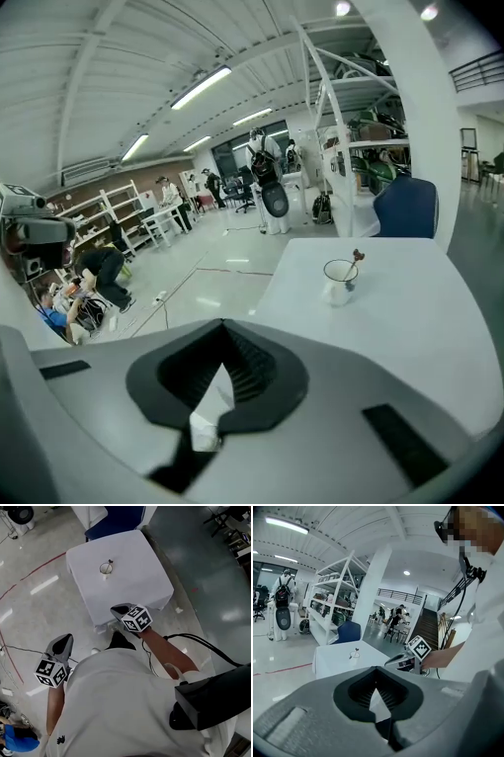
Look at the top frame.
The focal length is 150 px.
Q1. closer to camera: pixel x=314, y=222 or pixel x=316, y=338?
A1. pixel x=316, y=338

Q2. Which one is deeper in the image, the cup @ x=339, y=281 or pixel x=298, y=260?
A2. pixel x=298, y=260

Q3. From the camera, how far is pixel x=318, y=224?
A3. about 227 cm

